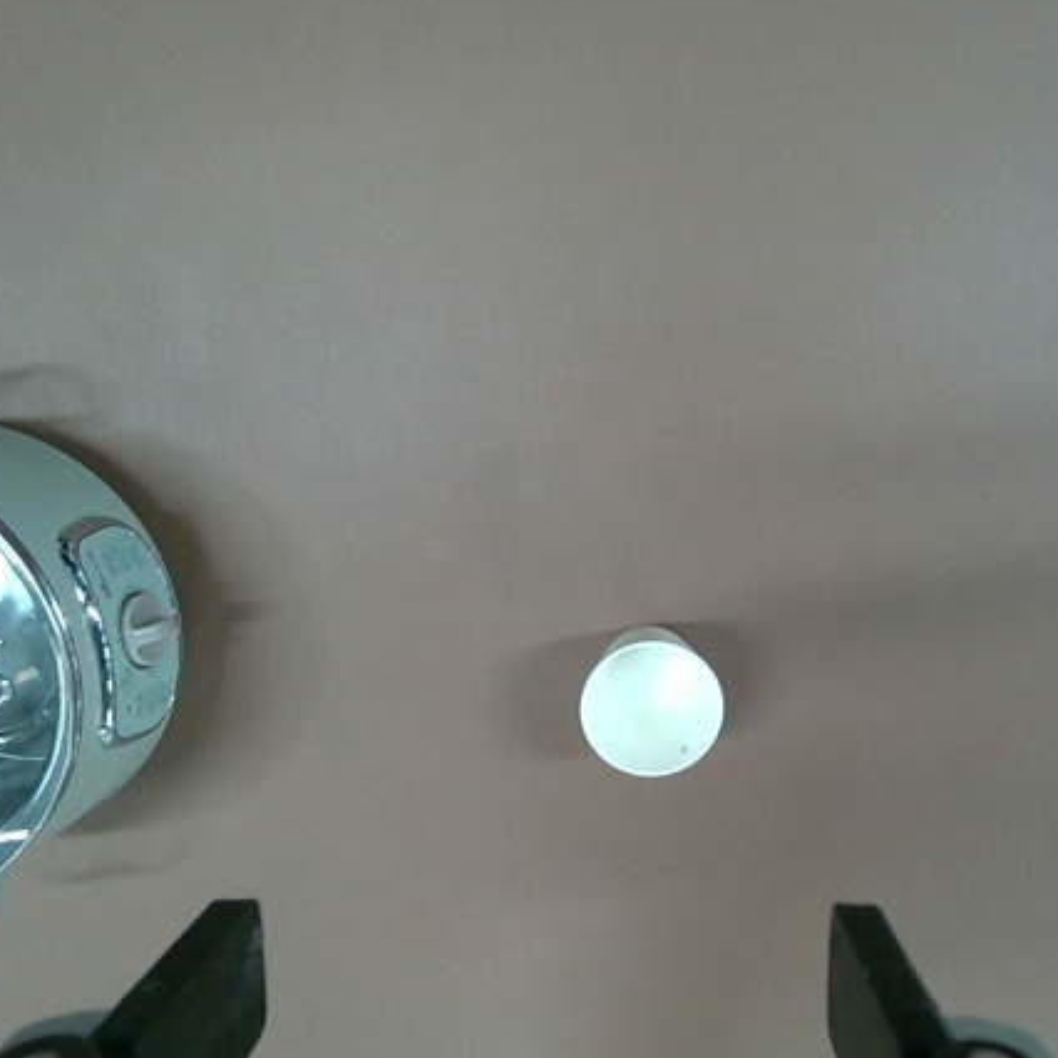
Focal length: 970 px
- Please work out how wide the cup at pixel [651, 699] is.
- around 7.7 centimetres
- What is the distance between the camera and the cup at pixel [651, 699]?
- around 52.3 centimetres
